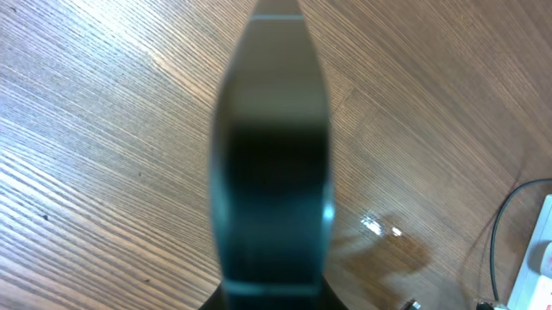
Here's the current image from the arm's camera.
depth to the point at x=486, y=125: 32.9 centimetres.
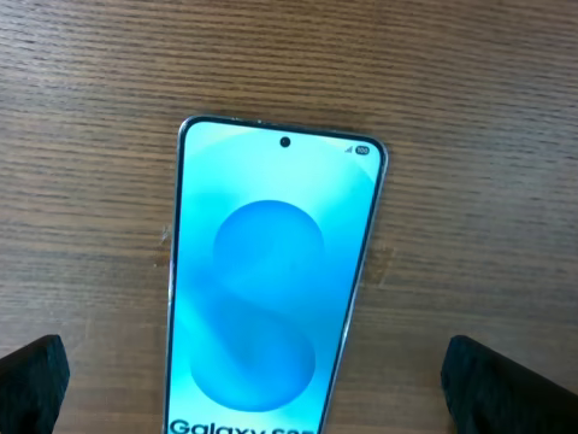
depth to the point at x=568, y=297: 17.6 centimetres.
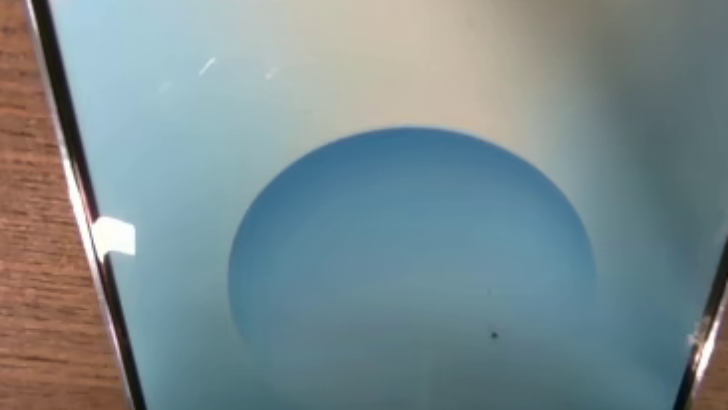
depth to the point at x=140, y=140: 6.7 centimetres.
